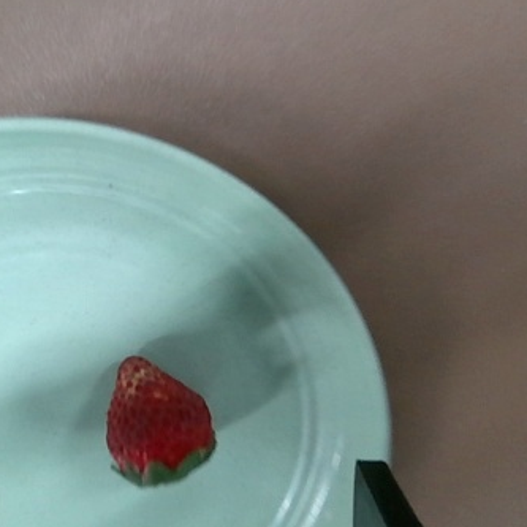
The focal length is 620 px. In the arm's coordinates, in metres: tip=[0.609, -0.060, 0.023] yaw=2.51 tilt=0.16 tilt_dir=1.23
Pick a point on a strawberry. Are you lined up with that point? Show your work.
Strawberry: pixel (162, 436)
Where the gripper would land: (175, 468)
Gap right in the image ≈ -0.004 m
Gap up in the image ≈ 0.008 m
Image right, in the arm's axes = (cos(yaw), sin(yaw)) = (cos(2.51), sin(2.51)) = (-0.807, 0.590)
Image up, in the arm's axes = (-sin(yaw), cos(yaw)) = (-0.590, -0.807)
Move = gap right · image right + gap up · image up = -0.004 · (-0.807, 0.590) + 0.008 · (-0.590, -0.807) = (-0.001, -0.009) m
Goal = tip + move = (0.609, -0.060) + (-0.001, -0.009) = (0.608, -0.069) m
Length of the move = √((-0.001)² + (-0.009)²) = 0.009 m
Lined up (within 0.02 m)? 0.009 < 0.02, so yes
